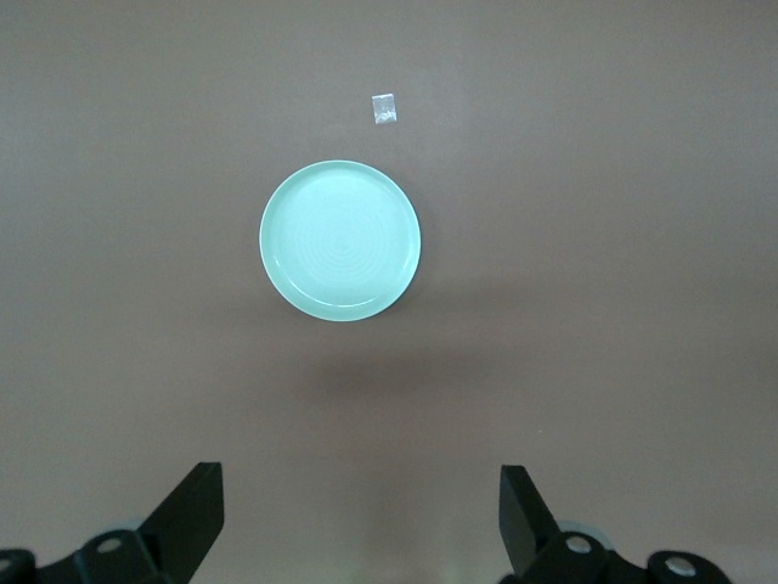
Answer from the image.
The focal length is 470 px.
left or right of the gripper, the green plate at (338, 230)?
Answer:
left
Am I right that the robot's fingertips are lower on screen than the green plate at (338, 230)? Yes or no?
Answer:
yes
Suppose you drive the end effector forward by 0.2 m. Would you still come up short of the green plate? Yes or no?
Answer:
yes
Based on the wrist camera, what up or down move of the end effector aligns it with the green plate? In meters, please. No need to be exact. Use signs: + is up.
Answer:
0.11
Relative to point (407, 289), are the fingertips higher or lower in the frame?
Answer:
lower
